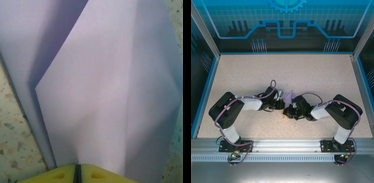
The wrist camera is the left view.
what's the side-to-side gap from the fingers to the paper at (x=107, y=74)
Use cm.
Right by 1.4 cm
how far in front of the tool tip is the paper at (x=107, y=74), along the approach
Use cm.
2.6 cm
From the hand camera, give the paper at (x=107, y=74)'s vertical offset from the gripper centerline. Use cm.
Up by 3.7 cm
